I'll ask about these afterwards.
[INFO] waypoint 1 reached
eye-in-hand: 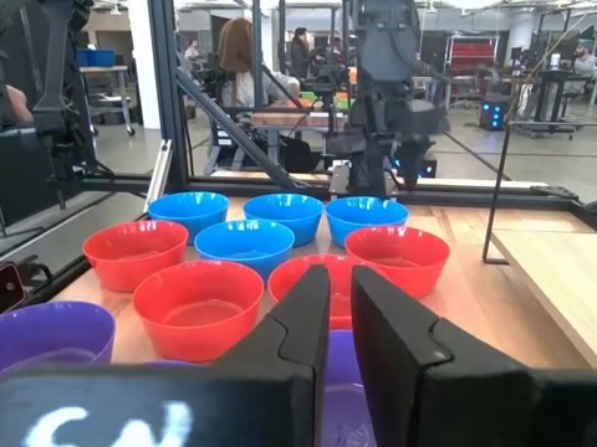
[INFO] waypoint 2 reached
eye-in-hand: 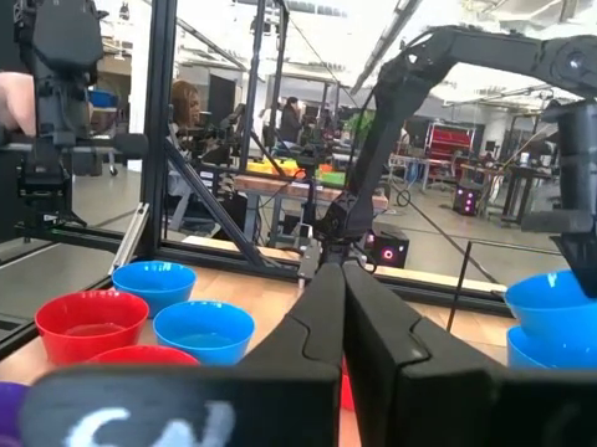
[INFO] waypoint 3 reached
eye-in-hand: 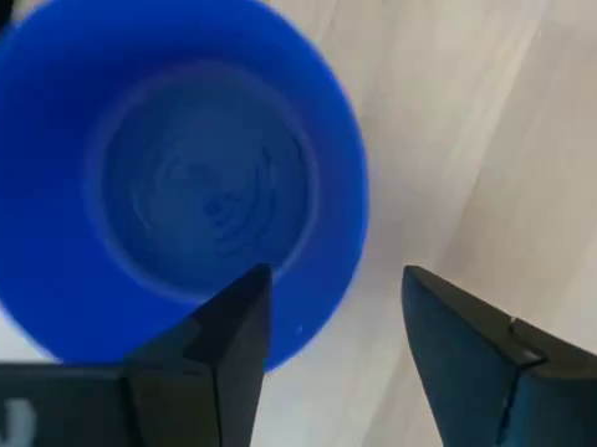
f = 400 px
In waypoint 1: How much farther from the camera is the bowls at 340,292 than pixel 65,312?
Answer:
8.1 centimeters
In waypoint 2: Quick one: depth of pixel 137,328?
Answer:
45.7 centimeters
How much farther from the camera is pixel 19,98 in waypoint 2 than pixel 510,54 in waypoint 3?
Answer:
20.9 centimeters
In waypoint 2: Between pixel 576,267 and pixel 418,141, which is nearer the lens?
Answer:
pixel 576,267
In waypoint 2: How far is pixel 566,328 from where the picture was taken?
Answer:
43.6 centimeters
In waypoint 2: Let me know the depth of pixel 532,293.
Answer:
48.6 centimeters
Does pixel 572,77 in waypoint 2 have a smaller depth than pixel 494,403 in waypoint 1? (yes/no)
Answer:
no
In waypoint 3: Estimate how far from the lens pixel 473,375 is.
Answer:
7.1 centimeters
